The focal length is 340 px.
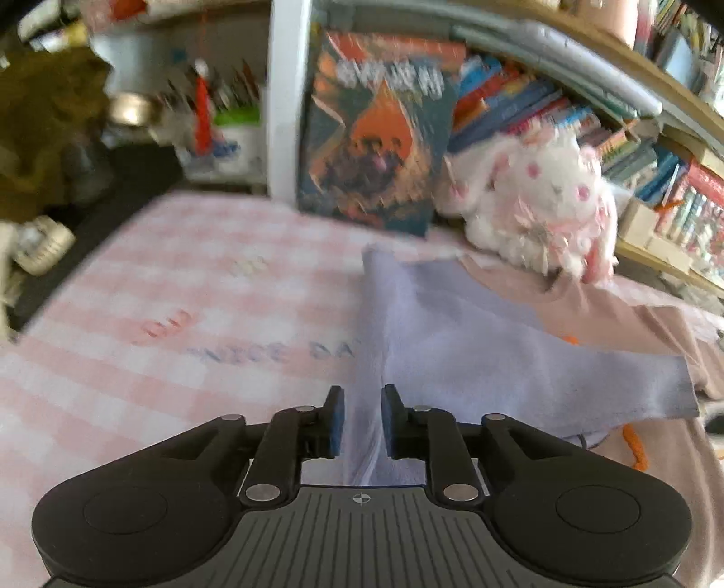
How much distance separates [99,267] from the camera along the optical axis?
0.959 feet

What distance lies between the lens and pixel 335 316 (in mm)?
280

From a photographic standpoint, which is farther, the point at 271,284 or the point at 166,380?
the point at 271,284

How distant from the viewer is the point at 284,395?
21.9 centimetres

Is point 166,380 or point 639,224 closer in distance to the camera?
point 166,380

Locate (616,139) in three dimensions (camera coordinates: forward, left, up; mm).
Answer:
(366, -396, 269)

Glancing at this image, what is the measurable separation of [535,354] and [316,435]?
0.214 m

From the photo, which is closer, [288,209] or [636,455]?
[636,455]

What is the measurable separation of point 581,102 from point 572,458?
50.5cm

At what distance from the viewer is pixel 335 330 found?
268 mm

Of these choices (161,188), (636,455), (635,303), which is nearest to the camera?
(636,455)

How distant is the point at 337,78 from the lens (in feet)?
1.044

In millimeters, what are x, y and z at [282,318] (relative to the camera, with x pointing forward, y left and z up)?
(272, 66, -6)

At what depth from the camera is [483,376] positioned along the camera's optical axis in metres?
0.226

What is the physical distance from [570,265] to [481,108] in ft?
0.774

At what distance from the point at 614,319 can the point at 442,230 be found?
0.793 ft

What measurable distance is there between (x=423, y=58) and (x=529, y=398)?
34.5cm

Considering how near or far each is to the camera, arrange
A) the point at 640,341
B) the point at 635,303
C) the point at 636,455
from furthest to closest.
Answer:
the point at 635,303 > the point at 640,341 > the point at 636,455

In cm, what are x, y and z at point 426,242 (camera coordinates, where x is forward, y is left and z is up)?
(38.2, -7.4, 8.0)

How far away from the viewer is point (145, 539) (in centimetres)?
3.9

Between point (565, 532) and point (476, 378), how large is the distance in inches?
7.39

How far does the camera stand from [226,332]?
9.95 inches

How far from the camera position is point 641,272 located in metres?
0.433
